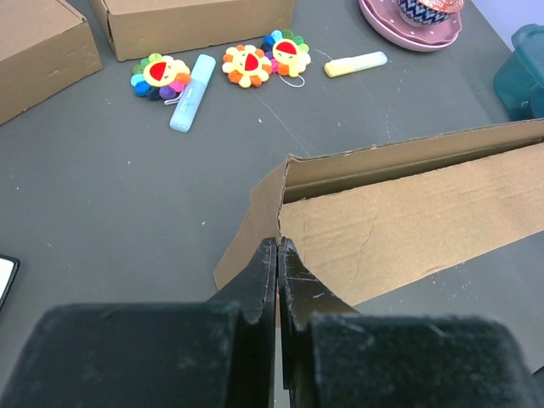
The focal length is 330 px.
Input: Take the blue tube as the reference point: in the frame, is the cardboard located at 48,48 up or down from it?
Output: up
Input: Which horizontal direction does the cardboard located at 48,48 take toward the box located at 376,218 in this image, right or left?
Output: right
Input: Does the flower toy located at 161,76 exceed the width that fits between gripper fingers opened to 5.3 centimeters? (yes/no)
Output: yes
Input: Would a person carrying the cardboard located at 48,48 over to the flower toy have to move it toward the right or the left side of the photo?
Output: right
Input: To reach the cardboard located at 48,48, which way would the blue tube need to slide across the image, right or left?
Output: left
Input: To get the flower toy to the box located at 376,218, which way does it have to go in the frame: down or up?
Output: down
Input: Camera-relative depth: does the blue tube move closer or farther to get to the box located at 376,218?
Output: closer
